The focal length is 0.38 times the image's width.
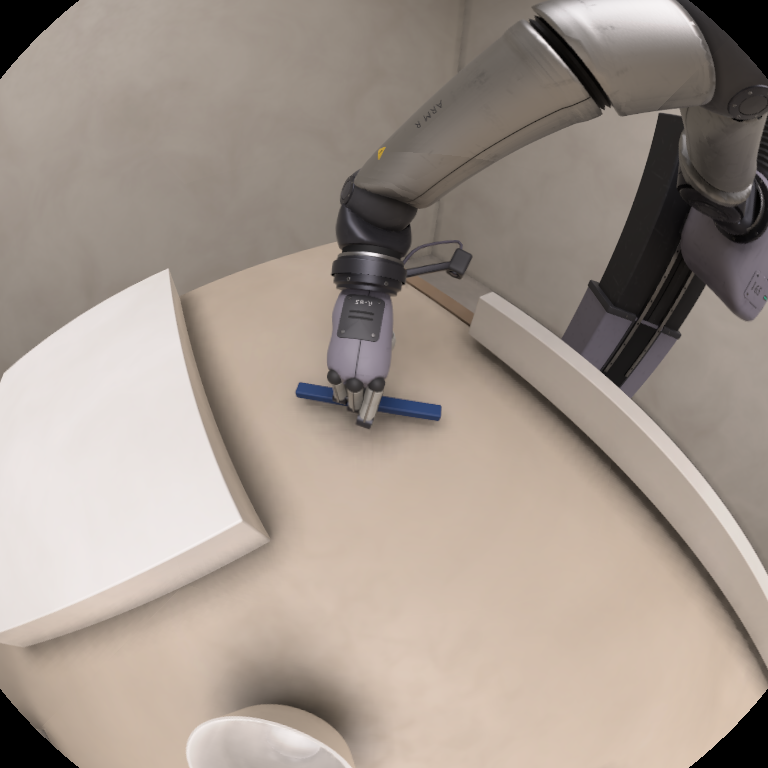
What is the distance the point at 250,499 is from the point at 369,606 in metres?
0.140

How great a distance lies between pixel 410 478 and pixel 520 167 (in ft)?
6.470

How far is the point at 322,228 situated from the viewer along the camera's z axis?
1609 mm

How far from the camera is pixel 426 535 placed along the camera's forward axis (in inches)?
9.04

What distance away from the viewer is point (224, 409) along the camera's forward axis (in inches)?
11.77

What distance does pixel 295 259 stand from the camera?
53.8 cm

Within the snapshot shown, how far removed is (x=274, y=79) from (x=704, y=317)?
96.19 inches

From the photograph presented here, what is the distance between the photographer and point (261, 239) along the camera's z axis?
1.415m

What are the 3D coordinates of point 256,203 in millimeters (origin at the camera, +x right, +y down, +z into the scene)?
(-669, -946, 1250)

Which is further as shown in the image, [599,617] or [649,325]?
[649,325]

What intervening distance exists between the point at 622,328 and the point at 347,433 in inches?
22.95

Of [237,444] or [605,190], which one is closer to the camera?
[237,444]

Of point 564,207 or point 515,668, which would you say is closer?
point 515,668

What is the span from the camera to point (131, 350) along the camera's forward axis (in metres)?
0.255

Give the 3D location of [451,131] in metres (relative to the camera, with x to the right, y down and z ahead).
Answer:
(0.038, -0.144, 0.122)

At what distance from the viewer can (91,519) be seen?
134 millimetres

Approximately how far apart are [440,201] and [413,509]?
7.765 ft

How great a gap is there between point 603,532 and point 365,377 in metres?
0.294

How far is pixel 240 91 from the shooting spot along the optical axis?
29.77 inches

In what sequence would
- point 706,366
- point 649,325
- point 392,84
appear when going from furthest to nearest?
point 392,84, point 706,366, point 649,325

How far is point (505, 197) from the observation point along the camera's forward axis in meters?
1.556

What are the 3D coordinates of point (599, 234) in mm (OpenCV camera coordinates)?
(1204, -835, 1194)

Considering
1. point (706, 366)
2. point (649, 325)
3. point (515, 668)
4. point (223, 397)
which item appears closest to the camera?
point (515, 668)
